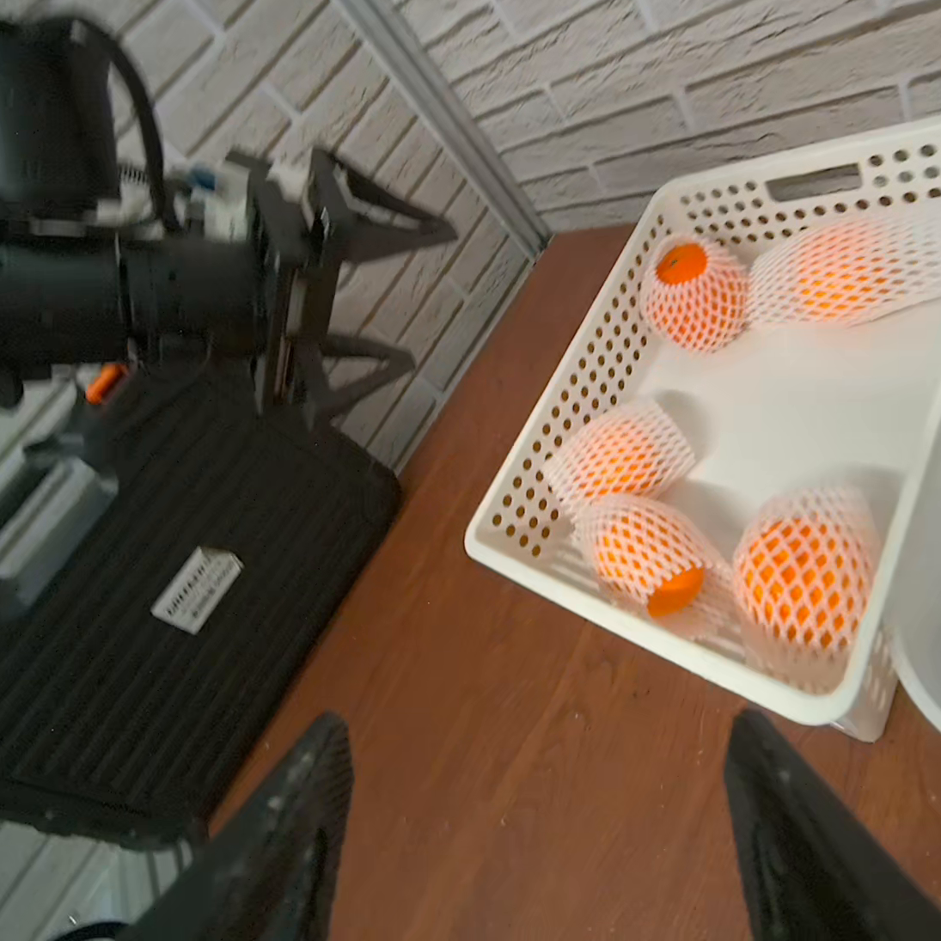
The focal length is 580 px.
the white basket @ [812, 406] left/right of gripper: Right
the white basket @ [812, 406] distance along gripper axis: 28.5 cm
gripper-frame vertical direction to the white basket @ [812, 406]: Down
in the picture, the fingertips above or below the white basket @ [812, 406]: Below
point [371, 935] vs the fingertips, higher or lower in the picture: Lower
